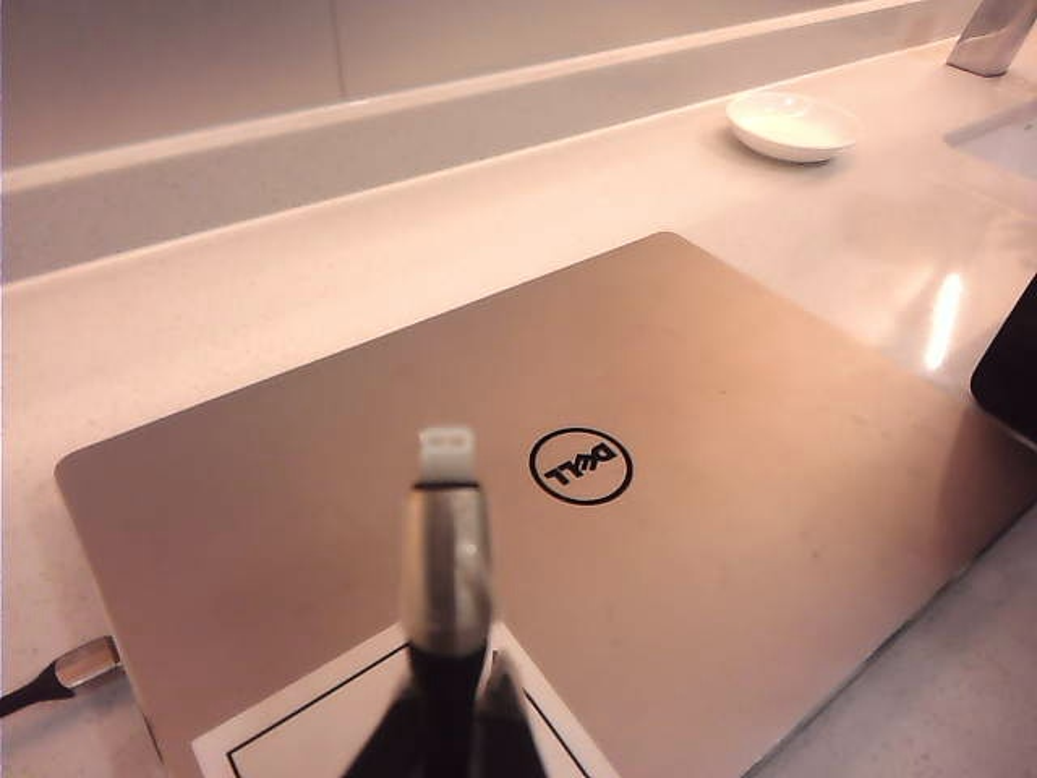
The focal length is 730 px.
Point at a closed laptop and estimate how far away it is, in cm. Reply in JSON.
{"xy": [648, 553], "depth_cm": 25.5}
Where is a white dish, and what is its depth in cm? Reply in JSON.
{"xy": [793, 123], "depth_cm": 58.7}
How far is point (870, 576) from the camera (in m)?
0.253
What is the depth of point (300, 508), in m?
0.261
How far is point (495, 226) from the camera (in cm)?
45.8
